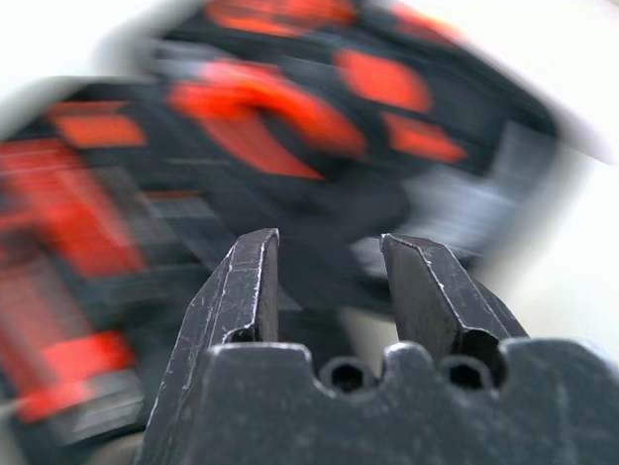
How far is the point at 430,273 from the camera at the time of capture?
7.5 cm

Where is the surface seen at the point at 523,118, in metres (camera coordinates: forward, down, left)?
(0.194, -0.056, -0.106)

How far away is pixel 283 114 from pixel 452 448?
7.33 inches

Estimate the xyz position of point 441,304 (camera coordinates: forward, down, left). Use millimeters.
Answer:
(69, 13, -23)

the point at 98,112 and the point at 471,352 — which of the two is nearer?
the point at 471,352

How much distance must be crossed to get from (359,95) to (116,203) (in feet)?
0.443

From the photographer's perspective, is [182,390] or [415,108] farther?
[415,108]

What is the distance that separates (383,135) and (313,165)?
0.039m

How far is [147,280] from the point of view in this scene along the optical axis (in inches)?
6.80

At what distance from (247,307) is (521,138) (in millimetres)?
179

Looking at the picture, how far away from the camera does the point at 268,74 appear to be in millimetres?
215

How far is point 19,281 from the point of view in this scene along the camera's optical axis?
17.7 centimetres

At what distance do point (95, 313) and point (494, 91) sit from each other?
0.222m

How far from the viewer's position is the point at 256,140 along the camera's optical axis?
20.3cm

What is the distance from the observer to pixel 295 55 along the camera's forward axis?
0.220 meters

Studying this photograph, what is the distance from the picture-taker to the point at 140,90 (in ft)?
0.709

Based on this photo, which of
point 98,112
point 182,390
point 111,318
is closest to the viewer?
point 182,390

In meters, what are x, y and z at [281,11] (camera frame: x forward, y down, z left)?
(0.230, -0.131, 0.016)

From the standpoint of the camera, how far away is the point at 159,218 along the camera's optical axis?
0.184m

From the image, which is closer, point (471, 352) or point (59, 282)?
point (471, 352)

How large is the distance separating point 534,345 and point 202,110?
0.192 meters

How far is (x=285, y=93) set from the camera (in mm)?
206

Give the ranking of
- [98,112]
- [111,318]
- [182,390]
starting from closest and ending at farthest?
[182,390], [111,318], [98,112]
